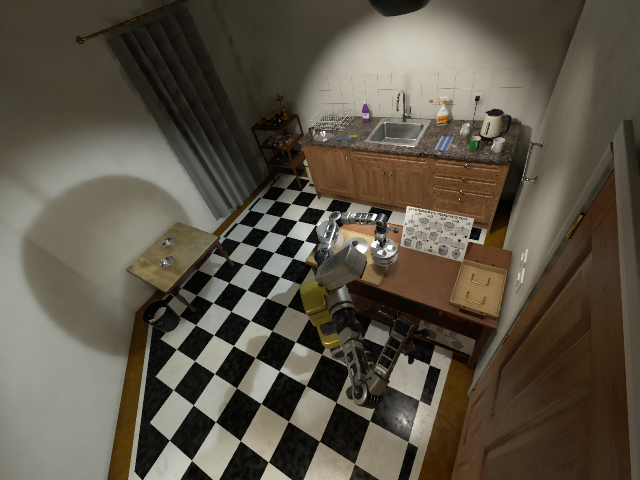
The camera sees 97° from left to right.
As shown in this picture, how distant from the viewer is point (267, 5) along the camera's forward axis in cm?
292.2

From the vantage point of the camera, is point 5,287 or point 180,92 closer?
point 5,287

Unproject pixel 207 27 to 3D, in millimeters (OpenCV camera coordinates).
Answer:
(-1277, -2412, 3195)

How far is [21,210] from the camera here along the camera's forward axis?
228.4cm

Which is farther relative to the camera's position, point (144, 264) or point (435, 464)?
point (144, 264)

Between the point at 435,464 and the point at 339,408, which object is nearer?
the point at 435,464

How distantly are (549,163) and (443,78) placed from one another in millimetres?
1590

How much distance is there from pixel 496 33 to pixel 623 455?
2.834 metres

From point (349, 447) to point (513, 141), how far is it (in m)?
2.744

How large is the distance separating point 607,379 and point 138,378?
336.9 cm

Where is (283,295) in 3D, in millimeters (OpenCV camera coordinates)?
(-387, 588, 2982)

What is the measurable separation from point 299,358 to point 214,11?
3872mm

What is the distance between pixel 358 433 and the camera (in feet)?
6.679

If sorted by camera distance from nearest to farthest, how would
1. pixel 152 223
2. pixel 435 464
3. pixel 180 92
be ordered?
pixel 435 464 → pixel 180 92 → pixel 152 223

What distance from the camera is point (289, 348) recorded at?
257.8 centimetres

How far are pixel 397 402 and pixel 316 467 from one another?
2.372 feet

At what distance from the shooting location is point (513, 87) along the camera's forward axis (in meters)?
2.390

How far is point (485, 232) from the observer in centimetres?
293.6

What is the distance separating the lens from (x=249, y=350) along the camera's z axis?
2.654m

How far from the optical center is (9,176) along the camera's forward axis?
2182 mm

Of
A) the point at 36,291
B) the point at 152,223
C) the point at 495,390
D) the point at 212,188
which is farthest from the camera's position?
the point at 212,188

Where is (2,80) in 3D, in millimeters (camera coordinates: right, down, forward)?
(-2299, -1155, 2038)

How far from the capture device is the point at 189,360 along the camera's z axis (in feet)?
8.942
